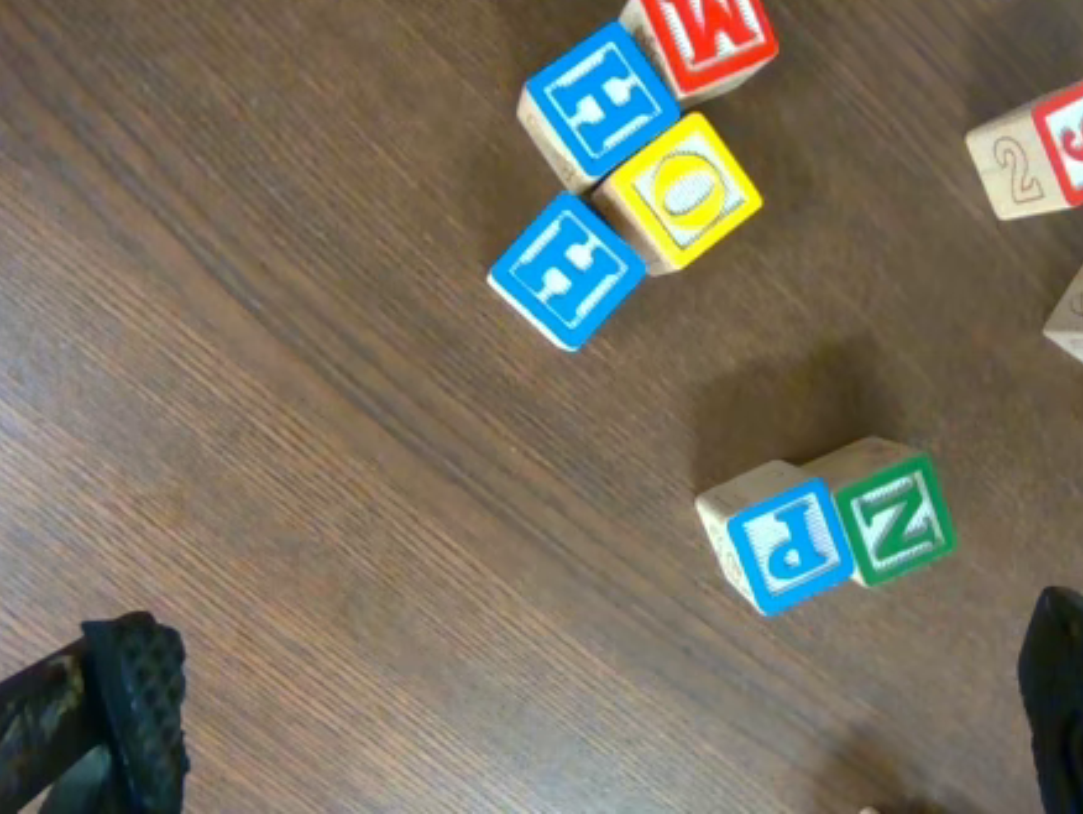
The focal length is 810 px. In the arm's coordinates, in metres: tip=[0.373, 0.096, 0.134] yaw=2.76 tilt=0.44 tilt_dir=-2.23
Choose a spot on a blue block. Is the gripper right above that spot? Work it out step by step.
Blue block: pixel (787, 533)
Spot straight below the gripper: (511, 470)
Error right in the image ≈ 0.073 m
Error up in the image ≈ -0.013 m
Image right, in the arm's axes = (cos(yaw), sin(yaw)) = (cos(2.76), sin(2.76)) = (-0.928, 0.372)
Image up, in the arm's axes = (-sin(yaw), cos(yaw)) = (-0.372, -0.928)
Move = error right × image right + error up × image up = 0.073 × (-0.928, 0.372) + (-0.013) × (-0.372, -0.928) = (-0.063, 0.039) m
Target = tip + move = (0.373, 0.096) + (-0.063, 0.039) = (0.310, 0.135) m
Distance to move = √((-0.063)² + 0.039²) = 0.074 m
Lined up (within 0.02 m)? 0.074 ≥ 0.02, so no
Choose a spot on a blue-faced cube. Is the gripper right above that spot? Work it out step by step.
Blue-faced cube: pixel (567, 270)
Spot straight below the gripper: (511, 470)
Error right in the image ≈ 0.012 m
Error up in the image ≈ 0.056 m
Image right, in the arm's axes = (cos(yaw), sin(yaw)) = (cos(2.76), sin(2.76)) = (-0.928, 0.372)
Image up, in the arm's axes = (-sin(yaw), cos(yaw)) = (-0.372, -0.928)
Move = error right × image right + error up × image up = 0.012 × (-0.928, 0.372) + 0.056 × (-0.372, -0.928) = (-0.032, -0.048) m
Target = tip + move = (0.373, 0.096) + (-0.032, -0.048) = (0.341, 0.048) m
Distance to move = √((-0.032)² + (-0.048)²) = 0.058 m
Lined up (within 0.02 m)? 0.058 ≥ 0.02, so no
